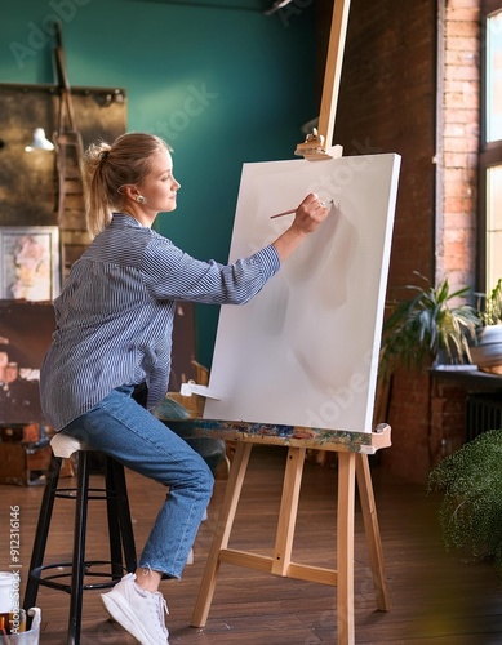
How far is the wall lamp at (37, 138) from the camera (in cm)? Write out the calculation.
Opposite edges: (24, 147), (54, 147)
Actual size ≈ 20.4 cm
Size in pixels = 54 - 24 = 30 px
Focal length ≈ 1020 px
Distance from the camera = focal length × actual size / size in pixels = 1020 × 20.4 / 30 = 693.6 cm
